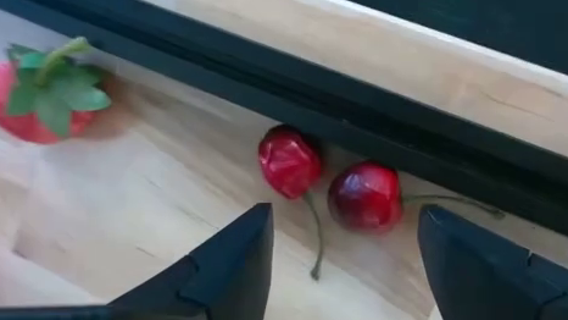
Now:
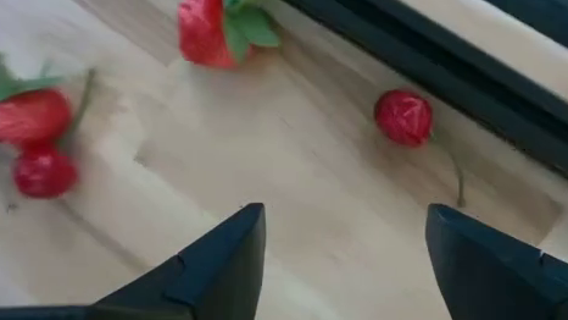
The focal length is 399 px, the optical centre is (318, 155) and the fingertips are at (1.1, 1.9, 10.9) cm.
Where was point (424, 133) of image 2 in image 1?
[311, 175]
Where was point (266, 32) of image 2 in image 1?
[91, 93]
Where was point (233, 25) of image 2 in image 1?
[44, 95]
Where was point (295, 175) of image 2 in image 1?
[179, 242]
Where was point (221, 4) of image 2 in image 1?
[20, 76]
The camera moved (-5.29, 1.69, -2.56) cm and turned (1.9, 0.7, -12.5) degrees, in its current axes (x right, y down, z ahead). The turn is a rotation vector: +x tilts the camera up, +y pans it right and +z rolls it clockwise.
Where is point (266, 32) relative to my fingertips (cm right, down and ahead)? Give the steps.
Same point in image 1: (91, 93)
Lens distortion: small
Without the rotation = (91, 93) rotated by (-1.9, -0.7, 12.5) degrees = (103, 58)
Disparity in x = 103 - 266 = -163 px
Pixels from centre = 103 - 318 = -215 px
Depth = (focal length × move right - pixels from centre × move ahead) / disparity = (399 × (-5.29) - (-215) × (-2.56)) / (-163) = (-2110.71 - 550.4) / (-163) = -2661.11 / (-163) = 16.3 cm
Right of the camera = (x - centre x) × depth / focal length = (266 - 318) × 16.3 / 399 = -2.1 cm
Down from the camera = (y - centre y) × depth / focal length = (32 - 155) × 16.3 / 399 = -5.0 cm
From the fingertips = (right, down, depth) - fingertips = (-2.1, -5.0, 16.3) - (1.1, 1.9, 10.9) = (-3.2, -6.9, 5.4) cm
Is that point where the fingertips would close? no
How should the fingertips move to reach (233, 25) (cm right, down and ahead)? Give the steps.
Same point in image 1: (44, 95)
Lens distortion: small
Without the rotation = (44, 95) rotated by (-1.9, -0.7, 12.5) degrees = (57, 50)
Disparity in x = 57 - 233 = -176 px
Pixels from centre = 57 - 318 = -261 px
Depth = (focal length × move right - pixels from centre × move ahead) / disparity = (399 × (-5.29) - (-261) × (-2.56)) / (-176) = (-2110.71 - 668.16) / (-176) = -2778.87 / (-176) = 15.8 cm
Right of the camera = (x - centre x) × depth / focal length = (233 - 318) × 15.8 / 399 = -3.4 cm
Down from the camera = (y - centre y) × depth / focal length = (25 - 155) × 15.8 / 399 = -5.1 cm
From the fingertips = (right, down, depth) - fingertips = (-3.4, -5.1, 15.8) - (1.1, 1.9, 10.9) = (-4.5, -7.0, 4.9) cm
Is that point where the fingertips would close? no
